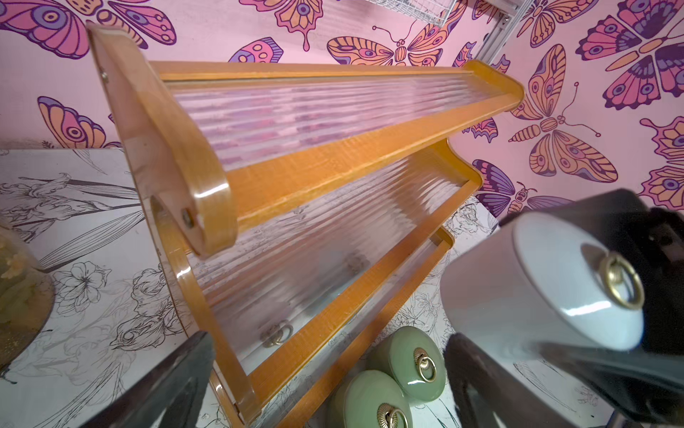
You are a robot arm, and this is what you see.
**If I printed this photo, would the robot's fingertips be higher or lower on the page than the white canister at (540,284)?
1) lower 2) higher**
1) lower

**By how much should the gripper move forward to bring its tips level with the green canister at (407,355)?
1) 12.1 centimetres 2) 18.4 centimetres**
1) 12.1 centimetres

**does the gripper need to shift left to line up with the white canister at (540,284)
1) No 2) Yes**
1) No

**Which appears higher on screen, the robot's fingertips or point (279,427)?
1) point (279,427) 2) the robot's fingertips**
2) the robot's fingertips

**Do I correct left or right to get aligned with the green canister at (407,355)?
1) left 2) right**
2) right

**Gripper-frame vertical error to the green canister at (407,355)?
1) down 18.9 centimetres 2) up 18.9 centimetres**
1) down 18.9 centimetres

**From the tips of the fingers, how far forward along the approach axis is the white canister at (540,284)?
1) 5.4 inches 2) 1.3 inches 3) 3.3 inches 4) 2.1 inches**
2) 1.3 inches

